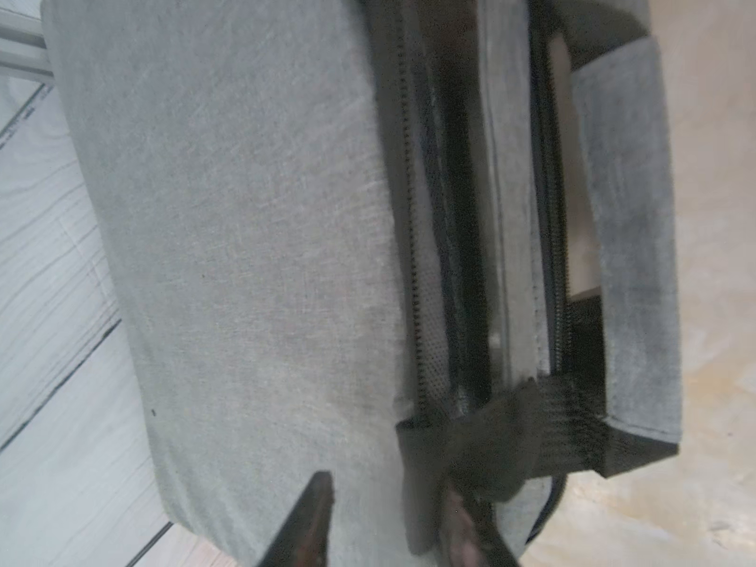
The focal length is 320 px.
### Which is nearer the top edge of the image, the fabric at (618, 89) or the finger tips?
the fabric at (618, 89)

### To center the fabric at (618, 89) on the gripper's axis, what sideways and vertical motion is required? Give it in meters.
right 0.065 m, up 0.095 m

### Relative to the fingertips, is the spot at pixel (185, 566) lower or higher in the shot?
lower

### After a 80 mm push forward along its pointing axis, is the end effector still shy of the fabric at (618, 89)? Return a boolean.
false

